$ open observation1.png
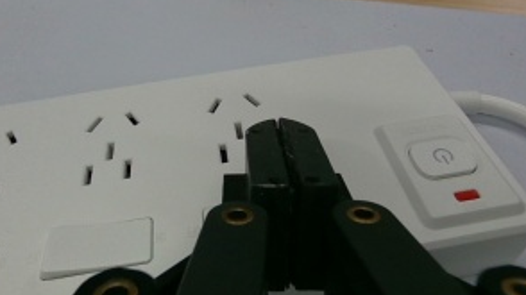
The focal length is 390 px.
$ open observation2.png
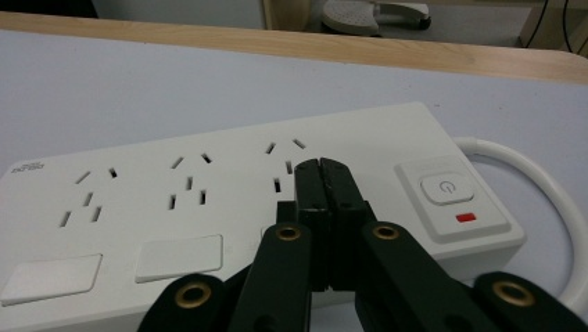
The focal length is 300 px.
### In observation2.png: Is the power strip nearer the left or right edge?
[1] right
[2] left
2

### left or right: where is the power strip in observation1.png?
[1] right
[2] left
2

